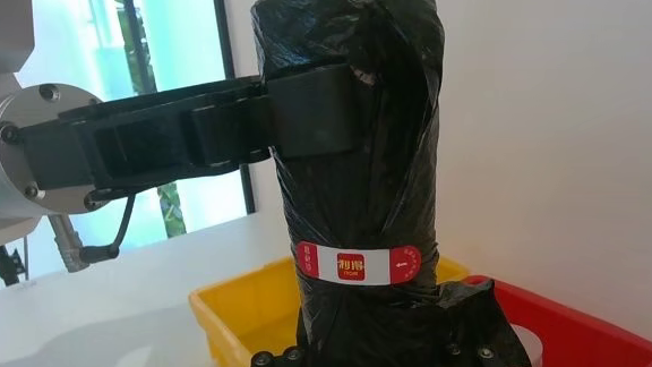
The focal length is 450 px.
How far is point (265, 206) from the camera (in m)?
0.992
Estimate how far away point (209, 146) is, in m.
0.111
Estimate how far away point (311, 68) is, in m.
0.110
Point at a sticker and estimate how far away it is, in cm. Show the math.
Pixel: (353, 267)
Edge pixels: (298, 262), (419, 267)
Apparent size = √((419 − 298)² + (267 − 262)²) = 121 px
Real size ≈ 3.6 cm
Distance = focal length × real size ÷ apparent size = 450 × 3.6 ÷ 121 = 13.4 cm
